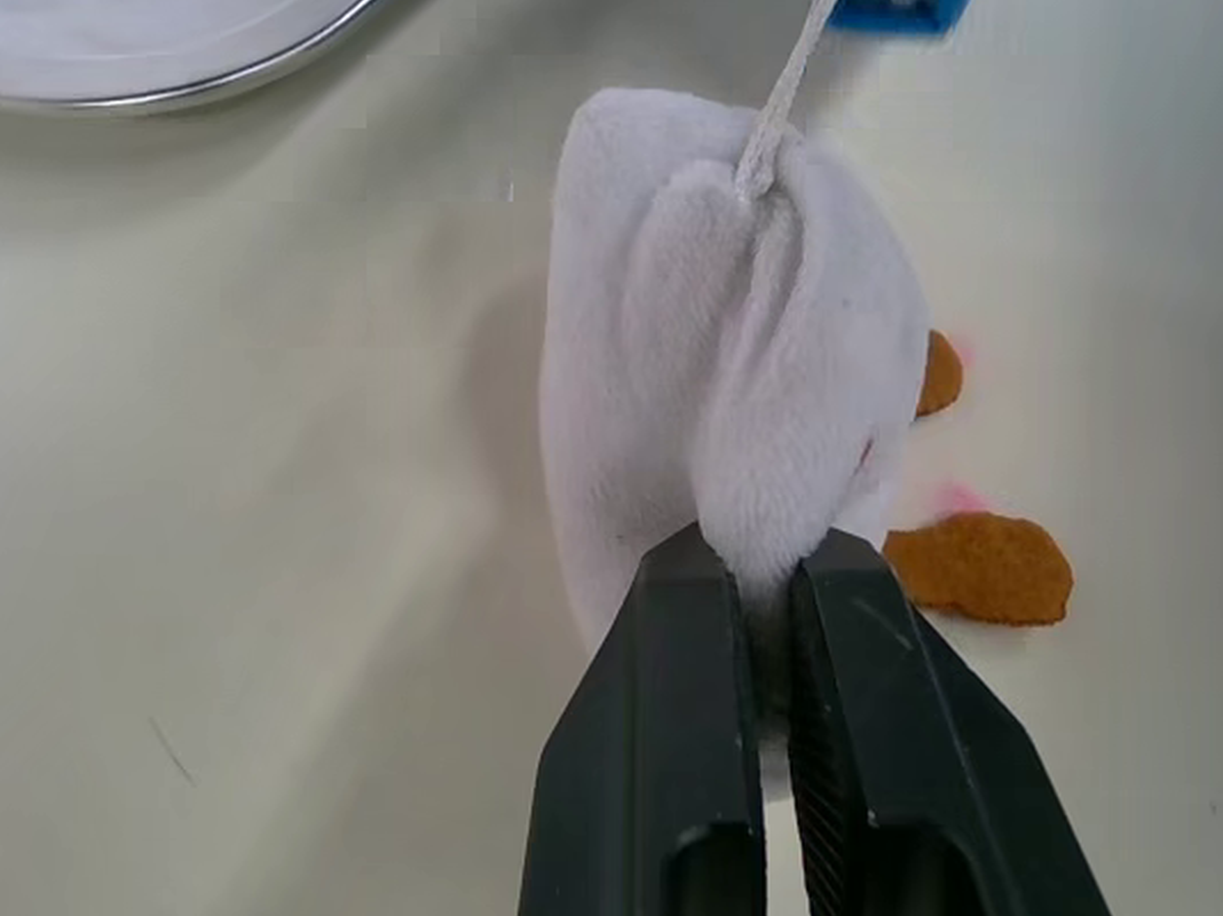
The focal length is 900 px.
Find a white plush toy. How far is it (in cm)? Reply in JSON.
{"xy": [738, 319], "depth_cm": 8.8}
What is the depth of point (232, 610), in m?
0.134
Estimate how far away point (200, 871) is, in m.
0.118
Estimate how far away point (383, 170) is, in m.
0.176
